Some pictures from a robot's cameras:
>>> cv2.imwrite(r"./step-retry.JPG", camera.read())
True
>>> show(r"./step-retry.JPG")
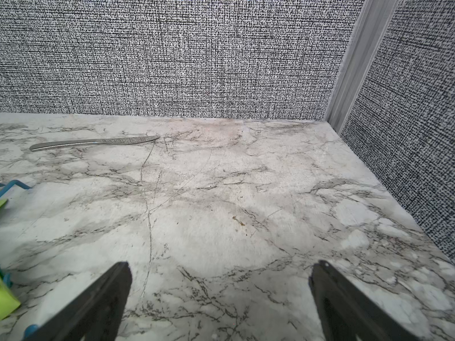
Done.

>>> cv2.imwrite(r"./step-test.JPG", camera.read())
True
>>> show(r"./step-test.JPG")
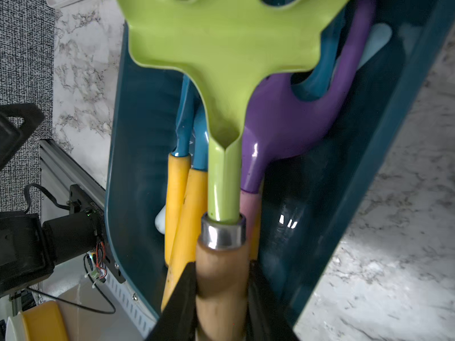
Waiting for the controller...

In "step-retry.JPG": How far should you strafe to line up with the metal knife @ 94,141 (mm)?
left by 251
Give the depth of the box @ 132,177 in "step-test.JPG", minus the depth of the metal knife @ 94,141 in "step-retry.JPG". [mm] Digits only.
-205
